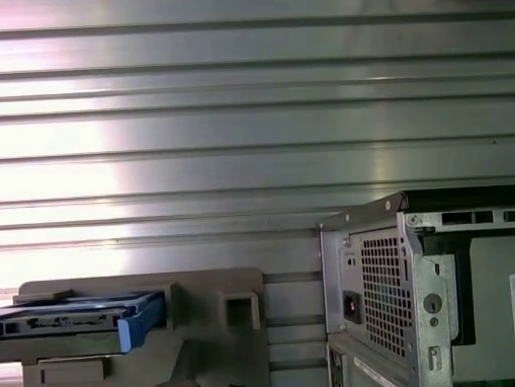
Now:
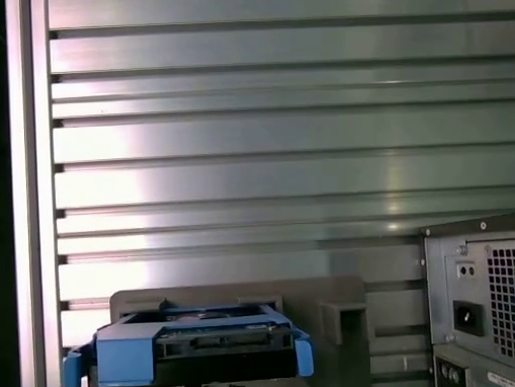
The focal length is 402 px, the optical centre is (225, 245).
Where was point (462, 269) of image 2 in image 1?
[349, 261]
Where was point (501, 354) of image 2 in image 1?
[370, 340]
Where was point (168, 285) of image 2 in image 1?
[77, 276]
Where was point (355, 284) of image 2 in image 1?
[254, 275]
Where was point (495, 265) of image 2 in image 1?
[365, 256]
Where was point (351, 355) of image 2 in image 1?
[250, 343]
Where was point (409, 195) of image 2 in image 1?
[309, 190]
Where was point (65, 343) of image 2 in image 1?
out of view
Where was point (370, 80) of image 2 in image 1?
[273, 80]
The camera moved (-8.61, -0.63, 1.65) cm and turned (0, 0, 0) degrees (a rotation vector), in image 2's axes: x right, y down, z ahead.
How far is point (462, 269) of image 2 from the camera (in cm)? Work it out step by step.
Match in image 1: (349, 261)
Lens distortion: small
Corrected for the turn = (349, 261) rotated by (0, 0, 0) degrees = (349, 261)
Parallax in x = 349 - 462 = -113 px
Pixels from centre = 349 - 225 = 124 px
Depth = (focal length * move right - pixels from centre * move ahead) / parallax = (402 * (-8.61) - 124 * 1.65) / (-113) = (-3461.22 - 204.6) / (-113) = -3665.82 / (-113) = 32.4 cm
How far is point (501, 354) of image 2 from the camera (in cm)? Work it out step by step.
Match in image 1: (370, 340)
Lens distortion: small
Corrected for the turn = (370, 340) rotated by (0, 0, 0) degrees = (370, 340)
Parallax in x = 370 - 501 = -131 px
Pixels from centre = 370 - 225 = 145 px
Depth = (focal length * move right - pixels from centre * move ahead) / parallax = (402 * (-8.61) - 145 * 1.65) / (-131) = (-3461.22 - 239.25) / (-131) = -3700.47 / (-131) = 28.2 cm
